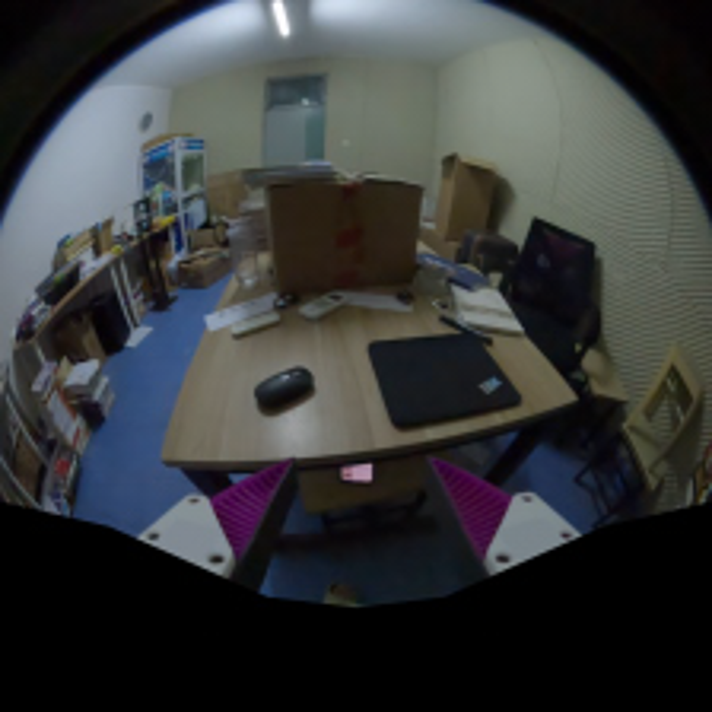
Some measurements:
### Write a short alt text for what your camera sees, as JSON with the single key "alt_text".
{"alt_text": "Fisheye view of a cluttered office with a wooden desk, a cardboard box and a blue floor, seen between two purple gripper fingers"}

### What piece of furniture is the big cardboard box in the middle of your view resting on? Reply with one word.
Desk

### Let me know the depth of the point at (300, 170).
~585 mm

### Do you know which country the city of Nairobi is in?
Nairobi is in Kenya.

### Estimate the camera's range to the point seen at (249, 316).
~656 mm

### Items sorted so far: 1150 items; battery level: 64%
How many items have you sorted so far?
I have sorted 1150 items so far.

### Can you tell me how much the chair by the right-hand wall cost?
No, I can't tell what the chair cost from a photo.

